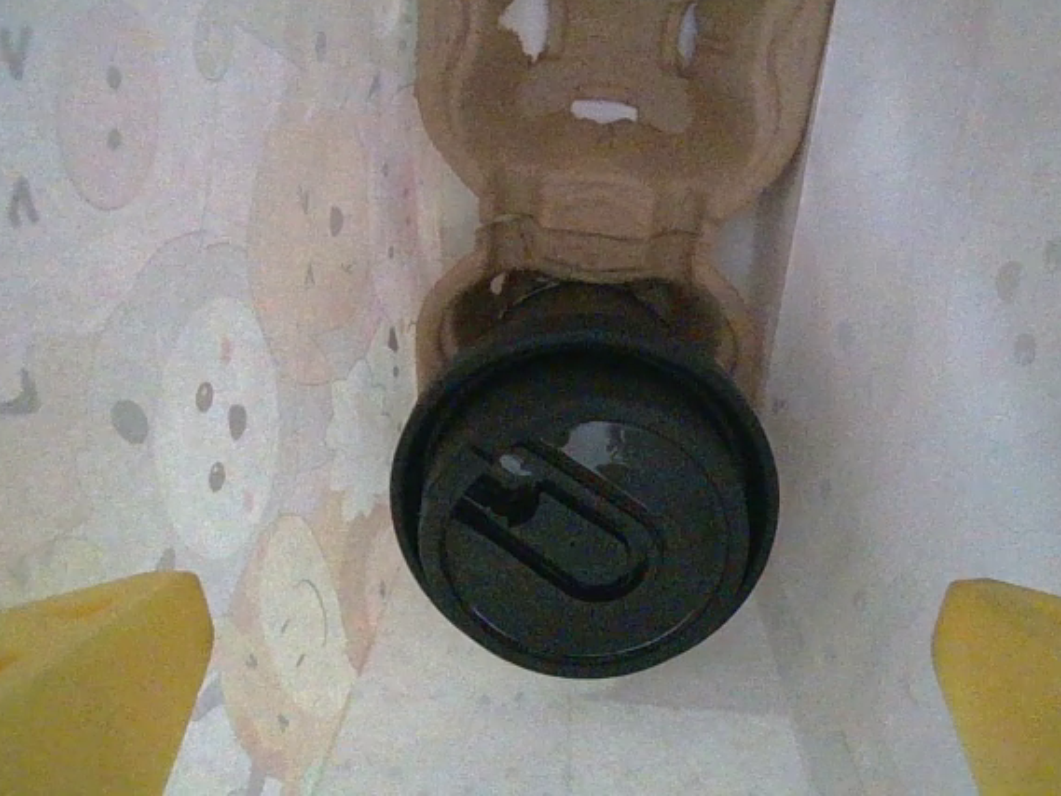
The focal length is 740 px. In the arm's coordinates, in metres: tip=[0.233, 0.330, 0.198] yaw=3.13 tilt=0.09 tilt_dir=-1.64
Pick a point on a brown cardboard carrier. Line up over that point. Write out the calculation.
Brown cardboard carrier: at (588, 200)
Going straight down, the gripper lands at: (569, 400)
Offset right in the image ≈ 0.006 m
Offset up in the image ≈ 0.027 m
Image right, in the arm's axes = (cos(yaw), sin(yaw)) = (cos(3.13), sin(3.13)) = (-1.000, 0.012)
Image up, in the arm's axes = (-sin(yaw), cos(yaw)) = (-0.012, -1.000)
Move = offset right · image right + offset up · image up = 0.006 · (-1.000, 0.012) + 0.027 · (-0.012, -1.000) = (-0.006, -0.027) m
Target = tip + move = (0.233, 0.330) + (-0.006, -0.027) = (0.227, 0.303) m
Length of the move = √((-0.006)² + (-0.027)²) = 0.028 m
Lined up before moving (within 0.02 m)? 0.028 ≥ 0.02, so no
